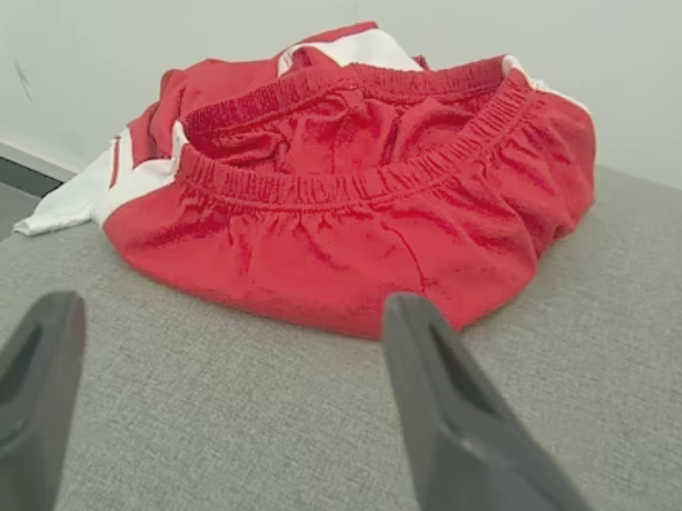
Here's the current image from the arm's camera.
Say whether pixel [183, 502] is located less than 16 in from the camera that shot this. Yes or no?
Yes

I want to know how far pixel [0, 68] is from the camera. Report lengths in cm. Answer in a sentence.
The distance between the lens and pixel [0, 68] is 99.2 cm.

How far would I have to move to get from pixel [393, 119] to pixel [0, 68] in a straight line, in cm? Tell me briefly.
Straight-line distance, pixel [393, 119] to pixel [0, 68]: 81.8 cm.

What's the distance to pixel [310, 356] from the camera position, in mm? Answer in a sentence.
The estimated depth of pixel [310, 356] from the camera is 312 mm.

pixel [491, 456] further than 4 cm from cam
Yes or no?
Yes

